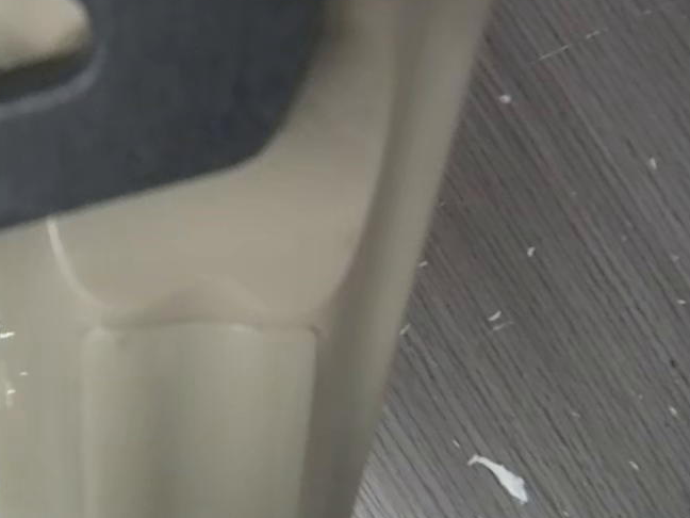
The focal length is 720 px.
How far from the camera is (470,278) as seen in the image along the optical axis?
0.630 ft

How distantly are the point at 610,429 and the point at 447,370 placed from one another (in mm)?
40

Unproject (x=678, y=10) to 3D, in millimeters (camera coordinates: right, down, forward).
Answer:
(76, -56, 191)

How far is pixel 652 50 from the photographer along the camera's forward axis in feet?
0.626

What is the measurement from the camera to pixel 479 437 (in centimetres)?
19.4

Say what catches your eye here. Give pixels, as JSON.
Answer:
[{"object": "remote control", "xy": [204, 457]}]

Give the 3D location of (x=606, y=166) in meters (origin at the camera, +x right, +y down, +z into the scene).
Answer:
(0.060, -0.021, 0.192)

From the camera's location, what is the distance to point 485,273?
19.2 cm

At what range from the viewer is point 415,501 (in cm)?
19.4

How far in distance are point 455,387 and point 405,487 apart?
0.090 feet

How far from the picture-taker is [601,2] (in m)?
0.190

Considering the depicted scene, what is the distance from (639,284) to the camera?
0.194 m

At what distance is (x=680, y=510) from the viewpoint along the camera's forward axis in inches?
7.77
